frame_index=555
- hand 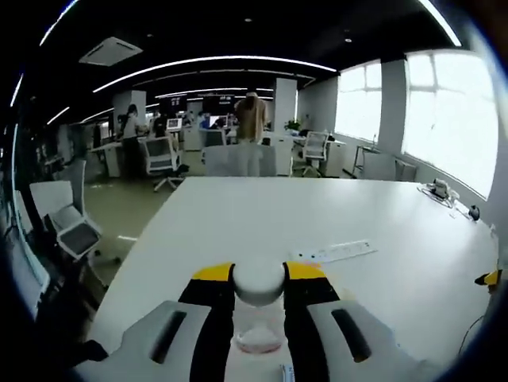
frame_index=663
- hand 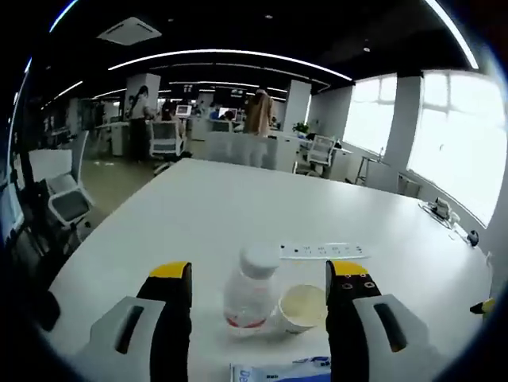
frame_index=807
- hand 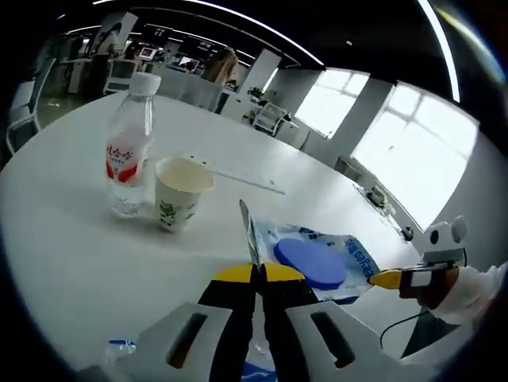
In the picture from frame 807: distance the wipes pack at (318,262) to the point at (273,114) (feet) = 10.7
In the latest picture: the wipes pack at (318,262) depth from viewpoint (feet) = 0.5
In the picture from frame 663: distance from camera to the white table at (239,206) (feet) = 1.7
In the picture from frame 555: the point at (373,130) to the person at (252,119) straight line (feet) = 7.8
